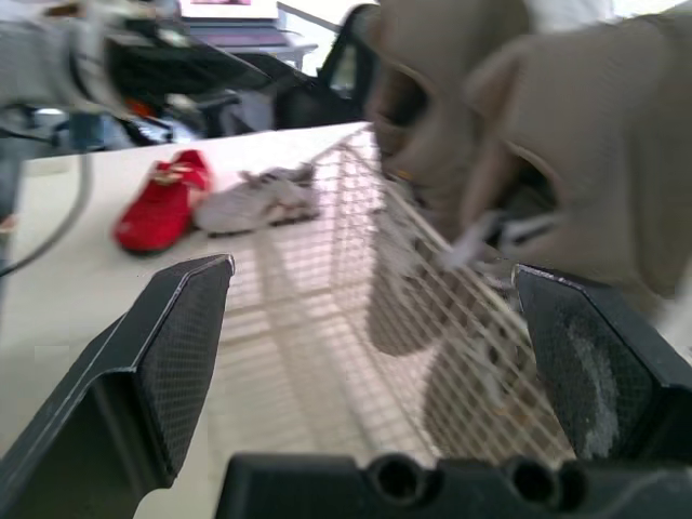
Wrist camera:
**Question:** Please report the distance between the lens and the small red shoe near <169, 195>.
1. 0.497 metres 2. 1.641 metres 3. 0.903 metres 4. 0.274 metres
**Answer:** 1

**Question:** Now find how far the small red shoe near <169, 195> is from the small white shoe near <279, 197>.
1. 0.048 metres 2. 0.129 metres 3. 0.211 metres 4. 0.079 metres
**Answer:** 2

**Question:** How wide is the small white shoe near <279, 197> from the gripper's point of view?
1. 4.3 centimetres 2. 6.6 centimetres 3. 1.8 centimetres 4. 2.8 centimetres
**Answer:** 2

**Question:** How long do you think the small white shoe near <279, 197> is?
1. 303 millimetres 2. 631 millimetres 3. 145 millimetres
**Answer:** 3

